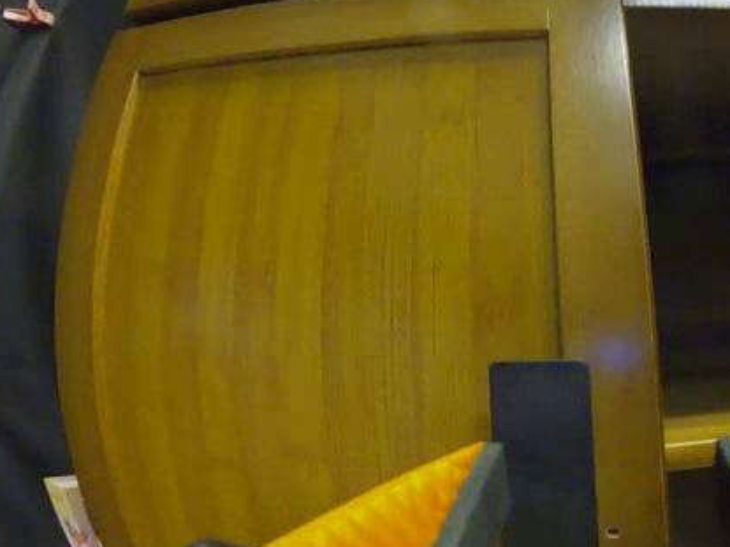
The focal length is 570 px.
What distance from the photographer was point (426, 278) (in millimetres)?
203

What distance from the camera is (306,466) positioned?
21.2 centimetres

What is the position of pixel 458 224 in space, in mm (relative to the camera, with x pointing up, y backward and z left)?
(20, -201, -34)

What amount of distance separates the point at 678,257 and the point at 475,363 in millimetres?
431

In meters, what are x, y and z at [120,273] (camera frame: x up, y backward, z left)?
(-0.005, -0.252, 0.118)

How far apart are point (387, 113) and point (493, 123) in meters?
0.044

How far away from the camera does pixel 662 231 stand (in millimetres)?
526

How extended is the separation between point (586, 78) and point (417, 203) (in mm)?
86

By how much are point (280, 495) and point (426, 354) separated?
0.094 meters

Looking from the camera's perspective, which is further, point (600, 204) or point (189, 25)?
point (189, 25)

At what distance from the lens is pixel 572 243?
0.605 ft

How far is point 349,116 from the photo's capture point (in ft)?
0.732

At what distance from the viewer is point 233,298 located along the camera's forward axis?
9.06 inches

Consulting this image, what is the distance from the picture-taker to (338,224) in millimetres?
218

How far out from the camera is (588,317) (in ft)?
0.587

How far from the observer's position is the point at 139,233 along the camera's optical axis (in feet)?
0.825

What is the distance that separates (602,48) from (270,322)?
18.1 centimetres

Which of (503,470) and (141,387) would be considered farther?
(141,387)

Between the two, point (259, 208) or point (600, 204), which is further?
point (259, 208)

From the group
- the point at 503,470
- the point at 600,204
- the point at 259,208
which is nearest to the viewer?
the point at 503,470

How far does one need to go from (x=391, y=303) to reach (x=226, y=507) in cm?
12.9

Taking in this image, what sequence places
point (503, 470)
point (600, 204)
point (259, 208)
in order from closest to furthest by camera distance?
point (503, 470), point (600, 204), point (259, 208)

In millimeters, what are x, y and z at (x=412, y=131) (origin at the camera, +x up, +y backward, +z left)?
(62, -212, -17)
